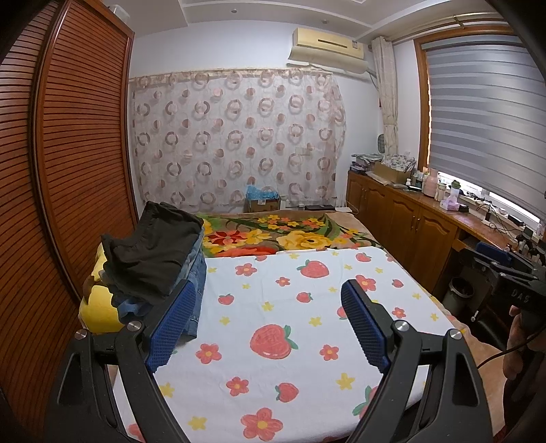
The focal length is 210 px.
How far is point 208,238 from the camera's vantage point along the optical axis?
1.18 meters

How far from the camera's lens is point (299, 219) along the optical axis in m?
1.44

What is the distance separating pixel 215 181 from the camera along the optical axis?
1.96 m

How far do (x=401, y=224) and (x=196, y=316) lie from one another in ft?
5.29

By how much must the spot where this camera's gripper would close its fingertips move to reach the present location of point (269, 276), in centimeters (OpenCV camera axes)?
(0.6, 6.8, 34.1)

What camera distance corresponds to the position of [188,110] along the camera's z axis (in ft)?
5.33

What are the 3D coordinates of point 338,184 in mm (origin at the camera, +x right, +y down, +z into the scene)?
(757, -488, 2122)

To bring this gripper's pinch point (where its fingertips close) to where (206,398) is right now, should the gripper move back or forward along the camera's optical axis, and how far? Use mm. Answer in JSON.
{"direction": "forward", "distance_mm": 82}

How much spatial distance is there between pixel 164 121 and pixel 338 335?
6.834ft

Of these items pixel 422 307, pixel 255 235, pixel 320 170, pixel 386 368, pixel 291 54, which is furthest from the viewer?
pixel 320 170

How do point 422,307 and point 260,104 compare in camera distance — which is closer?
point 422,307

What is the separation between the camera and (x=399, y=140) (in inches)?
65.80

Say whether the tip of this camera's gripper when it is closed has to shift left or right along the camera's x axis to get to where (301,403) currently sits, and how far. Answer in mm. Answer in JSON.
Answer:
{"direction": "right", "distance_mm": 46}

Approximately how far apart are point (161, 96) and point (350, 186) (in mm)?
2117

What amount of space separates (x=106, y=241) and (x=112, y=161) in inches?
33.56

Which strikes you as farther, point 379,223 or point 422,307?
point 379,223

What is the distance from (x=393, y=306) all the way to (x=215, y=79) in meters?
2.08

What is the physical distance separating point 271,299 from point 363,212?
180.8 centimetres

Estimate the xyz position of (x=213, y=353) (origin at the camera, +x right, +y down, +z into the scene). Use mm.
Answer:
(-85, 193, 284)

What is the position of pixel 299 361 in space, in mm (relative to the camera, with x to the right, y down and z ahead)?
(49, 199, 276)

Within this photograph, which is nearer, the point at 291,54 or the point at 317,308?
the point at 317,308

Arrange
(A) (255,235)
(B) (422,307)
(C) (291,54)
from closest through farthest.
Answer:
(B) (422,307) < (A) (255,235) < (C) (291,54)

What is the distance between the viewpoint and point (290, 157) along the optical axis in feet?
6.42

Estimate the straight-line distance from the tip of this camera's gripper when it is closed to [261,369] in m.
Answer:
0.21

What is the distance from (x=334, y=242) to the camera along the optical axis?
116.2 cm

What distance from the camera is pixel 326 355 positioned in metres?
0.28

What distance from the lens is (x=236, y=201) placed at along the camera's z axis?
207.0cm
